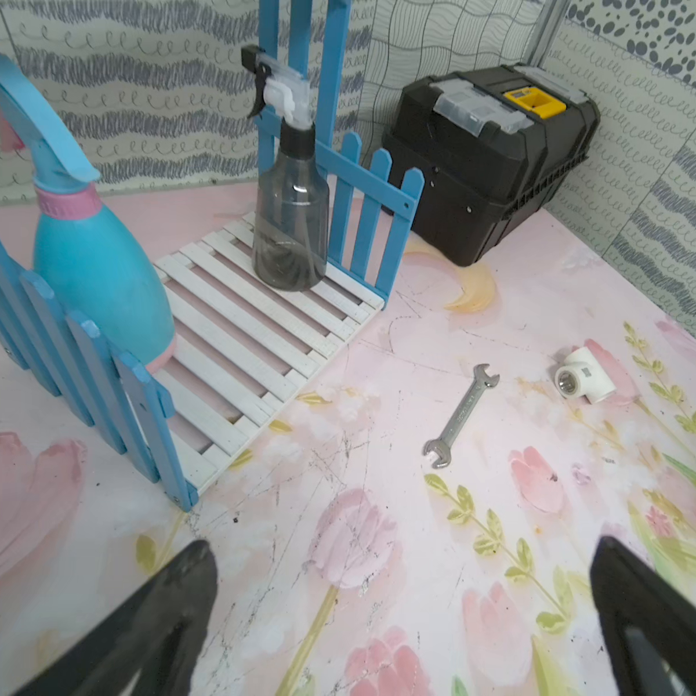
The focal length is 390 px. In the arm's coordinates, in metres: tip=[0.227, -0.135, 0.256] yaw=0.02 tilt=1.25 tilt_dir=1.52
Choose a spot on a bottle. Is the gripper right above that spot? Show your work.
Bottle: pixel (292, 189)
Spot straight below the gripper: (324, 677)
Offset right in the picture ~ -0.087 m
Offset up in the picture ~ 0.320 m
Picture right, in the arm's axes = (cos(yaw), sin(yaw)) = (cos(0.02), sin(0.02)) = (1.000, 0.020)
Picture up, in the arm's axes = (-sin(yaw), cos(yaw)) = (-0.020, 1.000)
Move = offset right * picture right + offset up * picture up = -0.087 * (1.000, 0.020) + 0.320 * (-0.020, 1.000) = (-0.093, 0.318) m
New position = tip + move = (0.227, -0.135) + (-0.093, 0.318) = (0.134, 0.183) m
Distance to move = sqrt((-0.093)**2 + 0.318**2) = 0.331 m
Lined up (within 0.02 m)? 0.331 >= 0.02, so no
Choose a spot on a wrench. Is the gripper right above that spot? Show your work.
Wrench: pixel (486, 380)
Spot straight below the gripper: (324, 677)
Offset right in the picture ~ 0.153 m
Offset up in the picture ~ 0.260 m
Picture right, in the arm's axes = (cos(yaw), sin(yaw)) = (cos(0.02), sin(0.02)) = (1.000, 0.020)
Picture up, in the arm's axes = (-sin(yaw), cos(yaw)) = (-0.020, 1.000)
Move = offset right * picture right + offset up * picture up = 0.153 * (1.000, 0.020) + 0.260 * (-0.020, 1.000) = (0.148, 0.263) m
New position = tip + move = (0.227, -0.135) + (0.148, 0.263) = (0.375, 0.128) m
Distance to move = sqrt(0.148**2 + 0.263**2) = 0.302 m
Lined up (within 0.02 m)? 0.302 >= 0.02, so no
